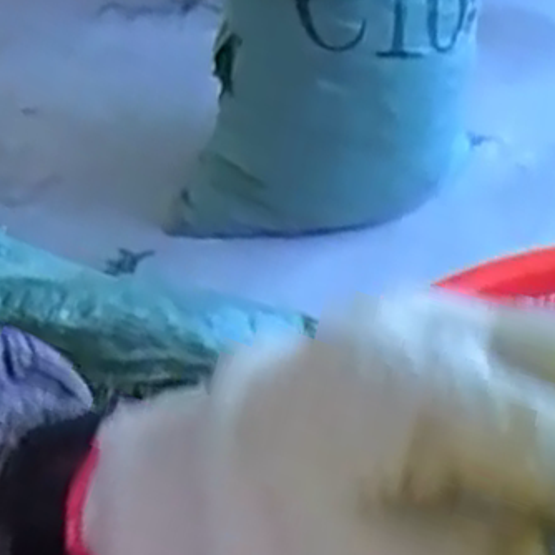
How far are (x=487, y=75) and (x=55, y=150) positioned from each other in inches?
30.22

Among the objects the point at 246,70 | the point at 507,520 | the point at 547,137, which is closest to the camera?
the point at 507,520

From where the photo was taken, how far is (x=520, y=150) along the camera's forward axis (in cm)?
186.0

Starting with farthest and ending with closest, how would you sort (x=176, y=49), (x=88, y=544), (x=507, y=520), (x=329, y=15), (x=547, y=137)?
(x=176, y=49) → (x=547, y=137) → (x=329, y=15) → (x=88, y=544) → (x=507, y=520)

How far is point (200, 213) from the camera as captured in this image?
1652mm

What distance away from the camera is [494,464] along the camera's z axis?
0.250m

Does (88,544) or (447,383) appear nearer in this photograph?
(447,383)

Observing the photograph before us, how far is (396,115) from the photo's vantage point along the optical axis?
151.5 cm

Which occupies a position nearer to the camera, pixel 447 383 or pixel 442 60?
pixel 447 383

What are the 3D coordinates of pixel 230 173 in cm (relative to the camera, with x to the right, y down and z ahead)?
(-6.8, -15.1, 165.1)

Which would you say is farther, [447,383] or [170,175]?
[170,175]

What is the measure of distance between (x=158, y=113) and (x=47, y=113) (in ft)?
0.645

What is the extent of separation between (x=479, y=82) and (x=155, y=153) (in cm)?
58.1

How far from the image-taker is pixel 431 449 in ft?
0.839

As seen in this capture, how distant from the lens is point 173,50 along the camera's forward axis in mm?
2144

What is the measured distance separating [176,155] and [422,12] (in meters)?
0.635

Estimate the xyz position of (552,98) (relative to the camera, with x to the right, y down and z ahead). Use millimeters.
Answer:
(471, -305, 1916)

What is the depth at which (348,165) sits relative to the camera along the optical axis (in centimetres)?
158.1

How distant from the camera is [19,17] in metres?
2.313

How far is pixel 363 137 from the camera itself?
1539mm

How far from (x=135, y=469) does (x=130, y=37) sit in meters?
1.978

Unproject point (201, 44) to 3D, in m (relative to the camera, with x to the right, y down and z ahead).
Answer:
(-0.144, -0.442, 2.142)

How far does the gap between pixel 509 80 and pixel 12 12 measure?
104.0 cm
